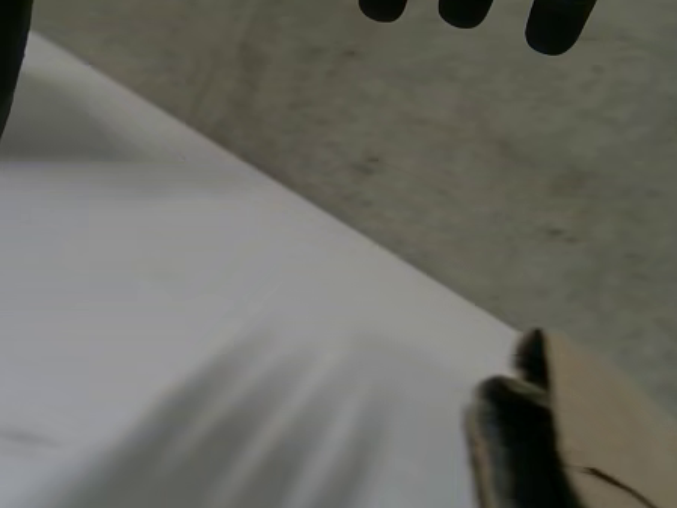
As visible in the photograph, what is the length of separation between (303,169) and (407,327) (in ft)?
0.934

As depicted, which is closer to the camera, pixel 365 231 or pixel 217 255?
pixel 217 255

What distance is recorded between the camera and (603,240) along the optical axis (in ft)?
2.021

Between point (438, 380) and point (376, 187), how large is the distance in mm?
301

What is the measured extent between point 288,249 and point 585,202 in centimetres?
31.6

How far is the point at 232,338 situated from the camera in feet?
1.070

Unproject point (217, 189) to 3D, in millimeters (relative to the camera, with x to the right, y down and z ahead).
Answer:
(-110, -59, 532)

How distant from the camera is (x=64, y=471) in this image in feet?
0.680

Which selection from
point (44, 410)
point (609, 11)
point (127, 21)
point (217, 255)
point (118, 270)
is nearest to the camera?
point (44, 410)

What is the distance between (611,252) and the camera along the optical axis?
616 mm

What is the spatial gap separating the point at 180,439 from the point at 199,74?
0.543 meters

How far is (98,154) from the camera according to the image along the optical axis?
46.5 cm

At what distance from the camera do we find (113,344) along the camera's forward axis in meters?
0.273

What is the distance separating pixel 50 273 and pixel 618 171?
52.8cm

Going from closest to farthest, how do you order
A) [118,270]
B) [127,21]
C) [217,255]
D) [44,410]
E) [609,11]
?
[44,410] → [118,270] → [217,255] → [609,11] → [127,21]

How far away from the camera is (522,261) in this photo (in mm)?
640

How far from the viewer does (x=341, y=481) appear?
283 mm

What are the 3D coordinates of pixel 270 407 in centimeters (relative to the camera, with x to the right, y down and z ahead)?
(-3.4, 7.6, 29.7)

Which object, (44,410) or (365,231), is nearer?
(44,410)

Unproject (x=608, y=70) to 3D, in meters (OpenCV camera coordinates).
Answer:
(0.256, -0.176, 0.586)

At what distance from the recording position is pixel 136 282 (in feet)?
1.056

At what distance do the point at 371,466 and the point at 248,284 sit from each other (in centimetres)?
14.1

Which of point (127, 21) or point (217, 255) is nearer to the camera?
point (217, 255)
